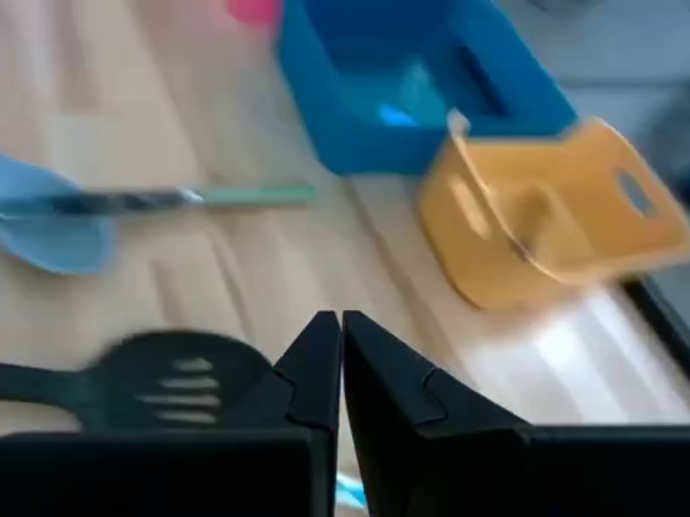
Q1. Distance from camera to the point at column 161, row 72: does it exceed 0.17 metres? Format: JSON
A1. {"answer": true}

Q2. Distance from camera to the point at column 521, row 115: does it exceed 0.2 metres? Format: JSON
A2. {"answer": true}

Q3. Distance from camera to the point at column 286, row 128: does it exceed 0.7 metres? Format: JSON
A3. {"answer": false}

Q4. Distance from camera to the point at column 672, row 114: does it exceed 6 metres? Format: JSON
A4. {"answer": false}

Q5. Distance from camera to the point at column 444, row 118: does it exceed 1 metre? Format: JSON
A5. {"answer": false}

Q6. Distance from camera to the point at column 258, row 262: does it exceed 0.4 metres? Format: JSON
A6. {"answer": false}

